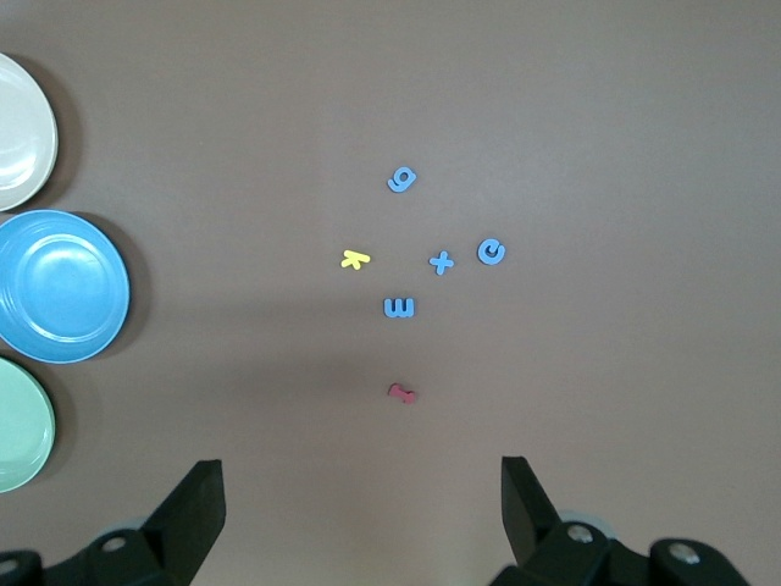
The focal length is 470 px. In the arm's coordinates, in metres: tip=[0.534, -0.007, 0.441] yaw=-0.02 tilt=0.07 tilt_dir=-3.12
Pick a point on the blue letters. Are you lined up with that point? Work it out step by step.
Blue letters: pixel (400, 308)
Where the gripper would land: (405, 300)
Offset right in the image ≈ -0.006 m
Offset up in the image ≈ -0.009 m
Image right, in the arm's axes = (cos(yaw), sin(yaw)) = (cos(-0.02), sin(-0.02)) = (1.000, -0.020)
Image up, in the arm's axes = (-sin(yaw), cos(yaw)) = (0.020, 1.000)
Move = offset right × image right + offset up × image up = -0.006 × (1.000, -0.020) + (-0.009) × (0.020, 1.000) = (-0.006, -0.009) m
Goal = tip + move = (0.534, -0.007) + (-0.006, -0.009) = (0.528, -0.016) m
Length of the move = √((-0.006)² + (-0.009)²) = 0.011 m
Lined up (within 0.02 m)? 0.011 < 0.02, so yes
